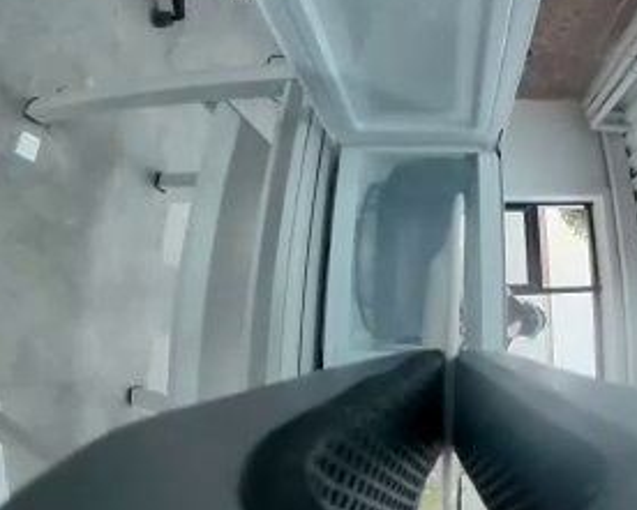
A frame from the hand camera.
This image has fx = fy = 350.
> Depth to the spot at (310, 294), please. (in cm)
The estimated depth of the spot at (310, 294) from the camera is 46.1cm.
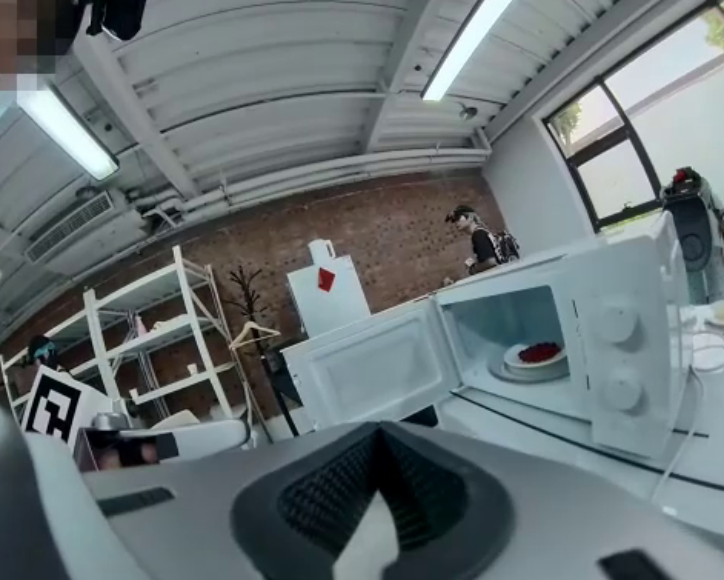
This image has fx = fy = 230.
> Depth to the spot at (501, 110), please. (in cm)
The estimated depth of the spot at (501, 110) from the camera is 209.3cm.
